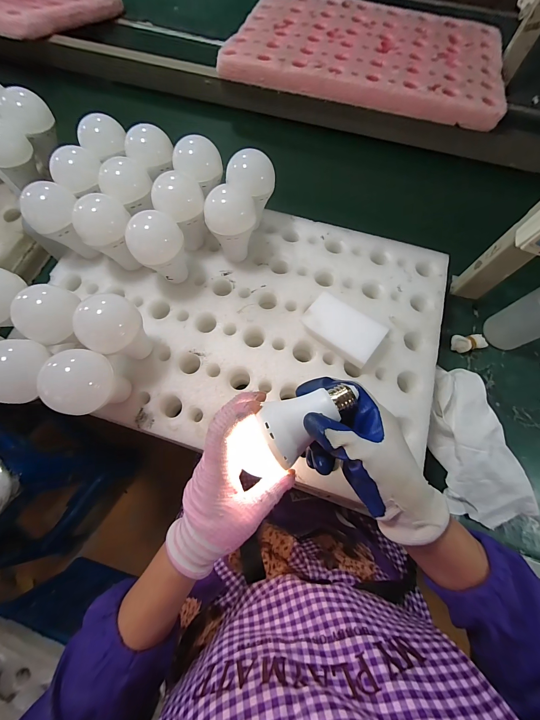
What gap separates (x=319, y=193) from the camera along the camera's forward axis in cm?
78.4

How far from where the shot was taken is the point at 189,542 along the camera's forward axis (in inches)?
9.35

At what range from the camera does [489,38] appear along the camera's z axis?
2.057 ft

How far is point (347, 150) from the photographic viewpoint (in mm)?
703

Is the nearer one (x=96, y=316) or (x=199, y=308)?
(x=96, y=316)

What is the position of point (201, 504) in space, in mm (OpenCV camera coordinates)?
(-57, 120, 235)

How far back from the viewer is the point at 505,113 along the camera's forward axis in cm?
50.0

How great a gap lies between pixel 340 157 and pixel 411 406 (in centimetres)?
67.8

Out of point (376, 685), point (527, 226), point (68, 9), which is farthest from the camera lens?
point (68, 9)

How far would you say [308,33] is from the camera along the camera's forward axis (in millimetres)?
606

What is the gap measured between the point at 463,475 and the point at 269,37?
0.893m

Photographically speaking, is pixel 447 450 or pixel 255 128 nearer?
pixel 447 450

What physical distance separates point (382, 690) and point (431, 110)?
79.3 centimetres

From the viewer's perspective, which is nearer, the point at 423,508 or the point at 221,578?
the point at 423,508

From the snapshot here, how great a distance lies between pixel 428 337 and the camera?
382mm

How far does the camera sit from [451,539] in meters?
0.229

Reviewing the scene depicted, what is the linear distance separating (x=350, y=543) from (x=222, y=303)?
39.7 centimetres

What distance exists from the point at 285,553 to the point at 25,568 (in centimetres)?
115.6

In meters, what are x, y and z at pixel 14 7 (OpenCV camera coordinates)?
(-0.529, -0.732, 0.587)

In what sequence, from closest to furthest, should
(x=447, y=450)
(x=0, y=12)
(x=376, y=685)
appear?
1. (x=376, y=685)
2. (x=447, y=450)
3. (x=0, y=12)

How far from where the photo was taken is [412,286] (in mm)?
409

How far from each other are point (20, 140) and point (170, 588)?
61.5 centimetres

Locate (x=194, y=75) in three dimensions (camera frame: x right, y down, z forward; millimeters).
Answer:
(-165, -624, 619)
